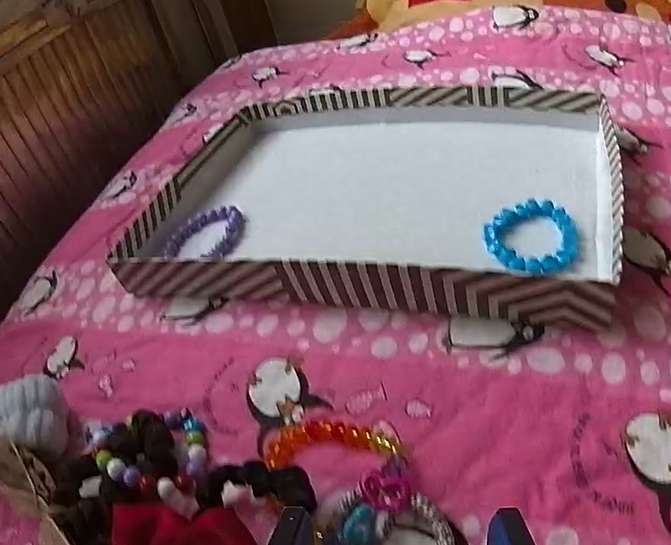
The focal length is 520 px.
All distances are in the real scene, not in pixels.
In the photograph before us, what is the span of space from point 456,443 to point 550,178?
0.215 meters

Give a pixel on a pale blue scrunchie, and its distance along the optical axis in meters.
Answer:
(23,423), 0.253 meters

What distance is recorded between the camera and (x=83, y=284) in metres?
0.402

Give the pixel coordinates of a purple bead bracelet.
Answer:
[208, 230]

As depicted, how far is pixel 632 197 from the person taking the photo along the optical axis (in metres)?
0.311

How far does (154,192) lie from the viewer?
18.99 inches

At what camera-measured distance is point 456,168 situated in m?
0.374

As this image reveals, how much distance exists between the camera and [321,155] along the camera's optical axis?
1.431 feet

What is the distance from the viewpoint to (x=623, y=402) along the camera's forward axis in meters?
0.206

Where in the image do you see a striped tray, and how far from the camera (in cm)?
[371,289], 27.3 cm

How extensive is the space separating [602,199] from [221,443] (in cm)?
27.7

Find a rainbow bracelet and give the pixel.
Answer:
[336, 432]

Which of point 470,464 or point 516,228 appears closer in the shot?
point 470,464

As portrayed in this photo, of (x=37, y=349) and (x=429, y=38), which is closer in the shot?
(x=37, y=349)

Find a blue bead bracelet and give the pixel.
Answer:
(532, 234)

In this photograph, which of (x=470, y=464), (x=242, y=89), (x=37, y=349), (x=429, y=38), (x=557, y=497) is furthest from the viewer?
(x=242, y=89)

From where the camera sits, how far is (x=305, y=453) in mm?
231

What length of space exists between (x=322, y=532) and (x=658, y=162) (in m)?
0.348

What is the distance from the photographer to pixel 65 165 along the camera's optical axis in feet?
2.031

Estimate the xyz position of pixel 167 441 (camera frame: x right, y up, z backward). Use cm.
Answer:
(-8.7, -8.2, -24.3)

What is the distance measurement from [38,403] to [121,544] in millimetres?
115

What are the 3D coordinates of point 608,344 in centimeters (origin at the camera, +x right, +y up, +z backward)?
(13.6, -3.1, -23.1)
